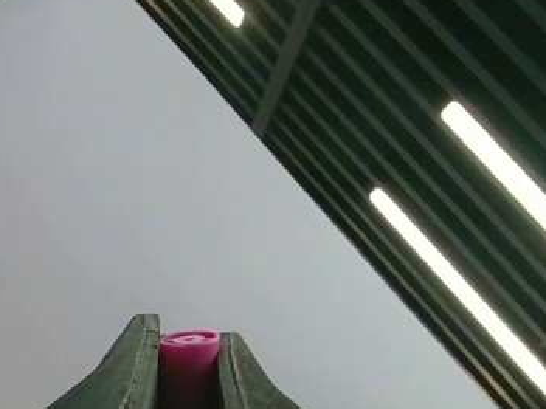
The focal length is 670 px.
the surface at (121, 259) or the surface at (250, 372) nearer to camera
the surface at (250, 372)
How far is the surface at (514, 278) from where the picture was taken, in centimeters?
279.3 cm
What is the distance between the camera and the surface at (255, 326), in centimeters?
86.8 cm
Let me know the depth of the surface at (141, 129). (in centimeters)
92.8 cm
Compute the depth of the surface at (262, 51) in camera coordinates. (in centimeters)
329.2 cm
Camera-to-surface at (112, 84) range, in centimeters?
94.1 cm
